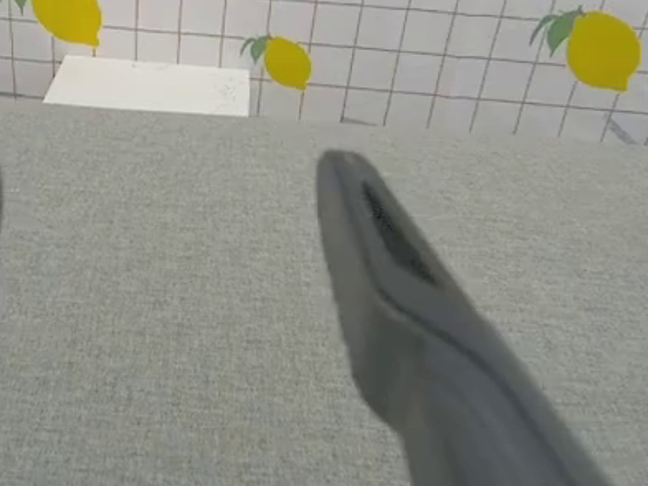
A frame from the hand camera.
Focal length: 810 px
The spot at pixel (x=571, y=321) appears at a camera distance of 315 mm.
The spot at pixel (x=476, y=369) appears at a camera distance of 84 mm.
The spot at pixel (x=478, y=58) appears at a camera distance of 935 mm.
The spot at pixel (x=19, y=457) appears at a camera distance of 229 mm.
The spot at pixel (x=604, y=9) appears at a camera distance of 909 mm.
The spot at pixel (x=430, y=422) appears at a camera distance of 84 mm.
